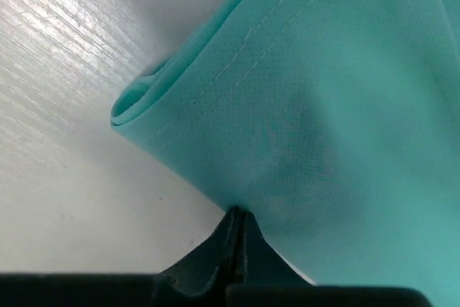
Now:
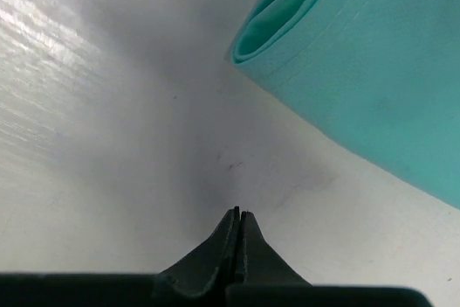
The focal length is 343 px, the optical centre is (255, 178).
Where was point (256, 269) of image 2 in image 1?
on the gripper
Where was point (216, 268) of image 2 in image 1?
on the gripper
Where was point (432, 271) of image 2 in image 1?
out of view
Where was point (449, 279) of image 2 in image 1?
out of view
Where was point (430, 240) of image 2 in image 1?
out of view
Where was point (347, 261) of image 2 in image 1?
out of view
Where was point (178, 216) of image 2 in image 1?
hidden
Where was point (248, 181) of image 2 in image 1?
hidden
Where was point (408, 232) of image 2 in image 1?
out of view
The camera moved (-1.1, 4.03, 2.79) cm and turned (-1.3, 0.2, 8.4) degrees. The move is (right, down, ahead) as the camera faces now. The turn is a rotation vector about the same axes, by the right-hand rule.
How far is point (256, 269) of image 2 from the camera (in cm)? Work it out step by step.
Same point in image 1: it moves with the camera, so can't triangulate
Estimated depth ≈ 8.3 cm
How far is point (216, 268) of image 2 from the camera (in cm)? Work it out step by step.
Same point in image 1: it moves with the camera, so can't triangulate
Estimated depth ≈ 8.4 cm
